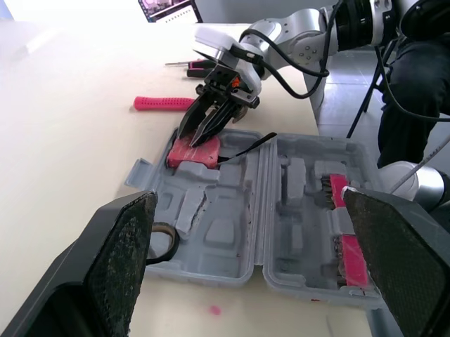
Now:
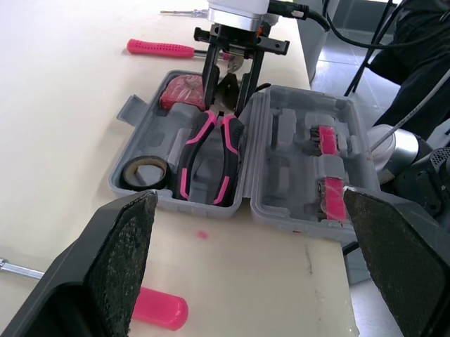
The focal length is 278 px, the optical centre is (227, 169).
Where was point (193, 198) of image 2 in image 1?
[204, 266]
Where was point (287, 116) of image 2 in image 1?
[296, 166]
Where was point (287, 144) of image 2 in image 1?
[298, 198]
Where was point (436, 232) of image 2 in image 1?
on the gripper
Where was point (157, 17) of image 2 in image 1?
[162, 70]
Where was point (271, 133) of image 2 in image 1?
[280, 187]
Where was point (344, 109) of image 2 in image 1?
[356, 152]
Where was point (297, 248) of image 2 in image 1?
[318, 318]
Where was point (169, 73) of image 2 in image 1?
[175, 130]
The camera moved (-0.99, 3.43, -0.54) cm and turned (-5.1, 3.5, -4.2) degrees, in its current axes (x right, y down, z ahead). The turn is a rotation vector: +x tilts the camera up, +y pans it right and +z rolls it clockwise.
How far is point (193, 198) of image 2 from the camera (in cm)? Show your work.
Match in image 1: (204, 266)
Lens distortion: small
Without the rotation = (204, 266) rotated by (5.1, -3.5, 4.2) degrees = (182, 237)
Parallax in y = 237 - 198 = 39 px
Pixels from centre = 237 - 169 = 68 px
Depth = (focal length * move down - pixels from centre * move ahead) / parallax = (278 * 3.43 - 68 * (-0.54)) / 39 = (953.54 - (-36.72)) / 39 = 990.26 / 39 = 25.4 cm
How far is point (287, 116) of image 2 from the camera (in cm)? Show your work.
Match in image 1: (296, 166)
Lens distortion: small
Without the rotation = (296, 166) rotated by (5.1, -3.5, 4.2) degrees = (279, 146)
Parallax in y = 146 - 116 = 30 px
Pixels from centre = 146 - 169 = -23 px
Depth = (focal length * move down - pixels from centre * move ahead) / parallax = (278 * 3.43 - (-23) * (-0.54)) / 30 = (953.54 - 12.42) / 30 = 941.12 / 30 = 31.4 cm
